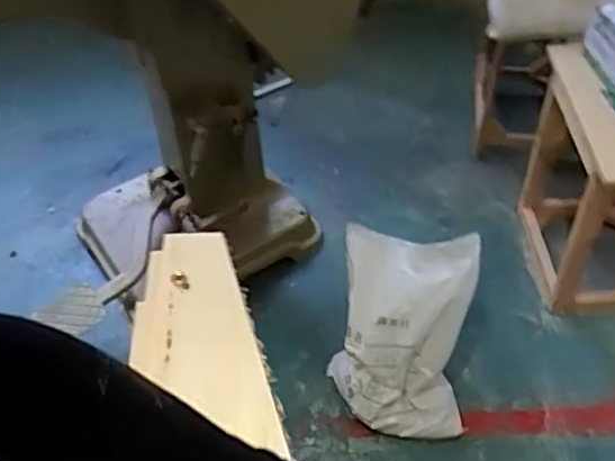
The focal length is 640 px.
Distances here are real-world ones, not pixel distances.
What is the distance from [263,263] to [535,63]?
1.106 m

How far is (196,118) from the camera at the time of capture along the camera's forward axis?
138.5 centimetres

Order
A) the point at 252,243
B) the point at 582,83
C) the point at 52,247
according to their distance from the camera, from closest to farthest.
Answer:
the point at 582,83
the point at 252,243
the point at 52,247

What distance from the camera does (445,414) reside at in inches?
54.08

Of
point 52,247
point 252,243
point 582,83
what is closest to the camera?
point 582,83

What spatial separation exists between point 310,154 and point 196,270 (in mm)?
1251

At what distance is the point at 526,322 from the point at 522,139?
592 millimetres

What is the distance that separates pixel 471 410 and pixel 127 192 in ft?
3.486

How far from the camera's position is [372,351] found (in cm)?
139.4

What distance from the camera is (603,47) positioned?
4.467ft

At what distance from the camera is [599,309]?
5.097 feet

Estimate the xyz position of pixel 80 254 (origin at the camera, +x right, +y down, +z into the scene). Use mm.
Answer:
(-624, 67, 1766)

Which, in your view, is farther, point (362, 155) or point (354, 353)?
point (362, 155)

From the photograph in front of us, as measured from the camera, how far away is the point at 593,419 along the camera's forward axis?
1.402 m

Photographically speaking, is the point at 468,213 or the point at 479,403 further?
the point at 468,213

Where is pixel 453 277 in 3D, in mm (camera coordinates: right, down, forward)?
(309, 99, 1349)

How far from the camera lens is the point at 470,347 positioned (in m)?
1.488

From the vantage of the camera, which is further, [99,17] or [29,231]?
[29,231]

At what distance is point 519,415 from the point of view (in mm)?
1409

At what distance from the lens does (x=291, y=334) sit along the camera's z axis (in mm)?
1576

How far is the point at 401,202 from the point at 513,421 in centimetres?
70.8

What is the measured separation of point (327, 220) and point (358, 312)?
1.735 feet

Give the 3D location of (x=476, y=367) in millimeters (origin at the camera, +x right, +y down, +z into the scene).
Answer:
(391, 317, 1477)
